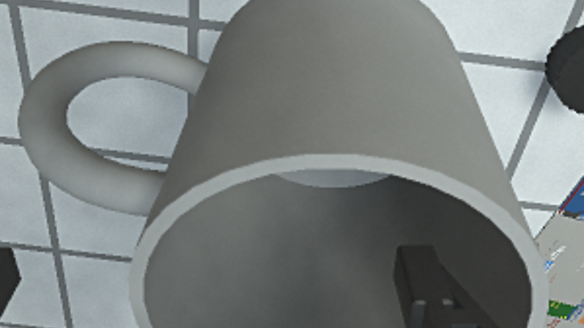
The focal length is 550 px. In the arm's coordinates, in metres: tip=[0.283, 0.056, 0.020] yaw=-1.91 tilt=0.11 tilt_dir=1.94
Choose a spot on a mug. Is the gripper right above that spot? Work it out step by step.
Mug: pixel (313, 241)
Spot straight below the gripper: (249, 89)
Gap right in the picture ≈ 0.023 m
Gap up in the picture ≈ -0.039 m
Picture right, in the arm's axes = (cos(yaw), sin(yaw)) = (cos(-1.91), sin(-1.91)) = (-0.333, -0.943)
Picture up, in the arm's axes = (-sin(yaw), cos(yaw)) = (0.943, -0.333)
Move = gap right × picture right + gap up × picture up = 0.023 × (-0.333, -0.943) + (-0.039) × (0.943, -0.333) = (-0.044, -0.009) m
Target = tip + move = (0.283, 0.056) + (-0.044, -0.009) = (0.239, 0.047) m
Length of the move = √((-0.044)² + (-0.009)²) = 0.045 m
Lined up (within 0.02 m)? 0.045 ≥ 0.02, so no
